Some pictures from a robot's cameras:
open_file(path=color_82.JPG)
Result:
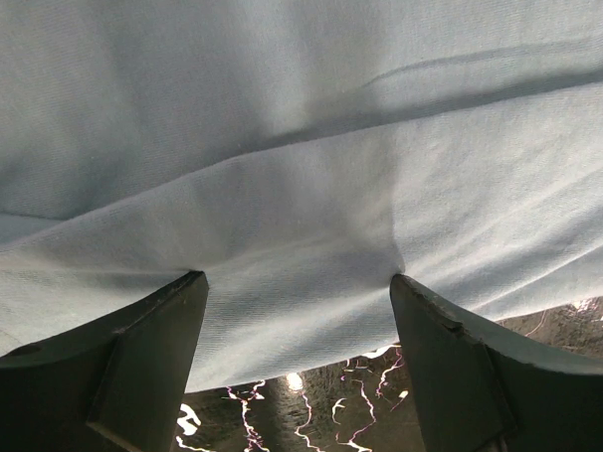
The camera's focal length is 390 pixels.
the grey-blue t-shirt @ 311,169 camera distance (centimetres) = 13
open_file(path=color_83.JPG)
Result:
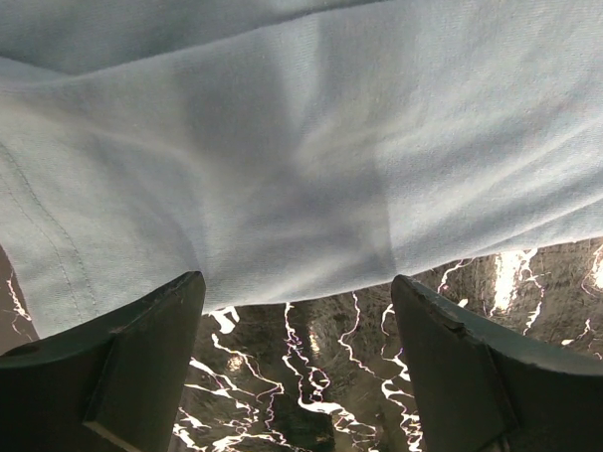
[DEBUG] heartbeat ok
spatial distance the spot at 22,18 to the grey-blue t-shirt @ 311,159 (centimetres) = 9
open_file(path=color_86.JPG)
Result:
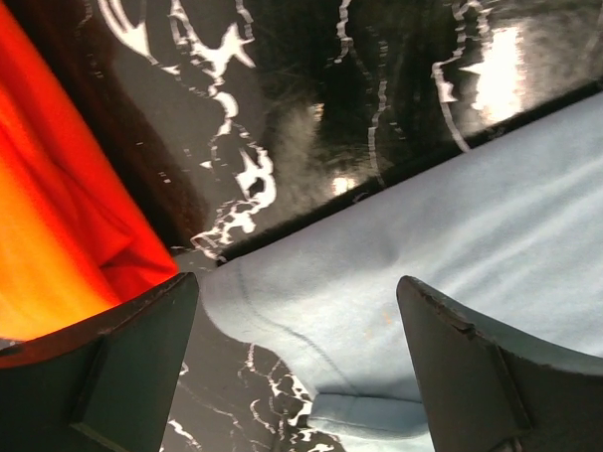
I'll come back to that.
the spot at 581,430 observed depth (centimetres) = 6
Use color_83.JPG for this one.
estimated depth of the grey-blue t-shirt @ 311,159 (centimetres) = 13
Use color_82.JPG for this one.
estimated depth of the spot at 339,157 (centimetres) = 13
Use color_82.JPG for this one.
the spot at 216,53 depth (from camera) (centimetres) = 11
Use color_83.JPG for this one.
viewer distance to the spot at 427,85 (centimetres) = 12
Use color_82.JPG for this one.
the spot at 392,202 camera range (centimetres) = 14
